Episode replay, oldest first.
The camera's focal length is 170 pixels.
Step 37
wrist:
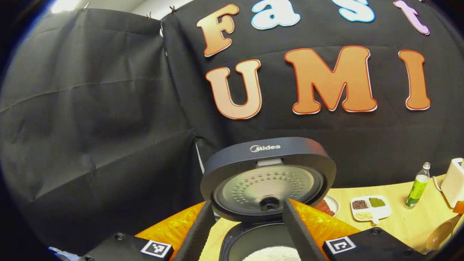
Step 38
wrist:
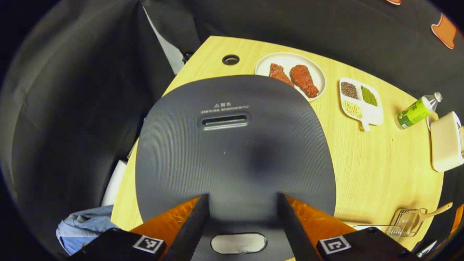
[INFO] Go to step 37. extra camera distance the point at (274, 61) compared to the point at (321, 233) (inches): 22.5
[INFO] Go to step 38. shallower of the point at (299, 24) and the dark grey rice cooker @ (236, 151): dark grey rice cooker @ (236, 151)
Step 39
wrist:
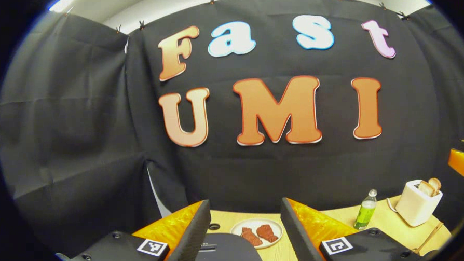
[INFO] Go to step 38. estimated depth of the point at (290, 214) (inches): 4.3
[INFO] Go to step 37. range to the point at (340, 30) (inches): 17.5
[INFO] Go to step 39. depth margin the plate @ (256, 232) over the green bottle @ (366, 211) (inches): 6.4
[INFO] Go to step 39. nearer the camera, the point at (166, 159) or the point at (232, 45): point at (232, 45)
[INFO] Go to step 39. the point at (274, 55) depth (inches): 25.0
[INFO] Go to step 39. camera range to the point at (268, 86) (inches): 25.5
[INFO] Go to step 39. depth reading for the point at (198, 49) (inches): 30.4
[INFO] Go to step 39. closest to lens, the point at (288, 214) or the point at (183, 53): point at (288, 214)
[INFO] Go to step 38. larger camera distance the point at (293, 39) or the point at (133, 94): point at (133, 94)
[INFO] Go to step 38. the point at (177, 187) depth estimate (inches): 6.3
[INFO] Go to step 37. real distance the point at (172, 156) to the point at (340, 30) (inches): 43.0
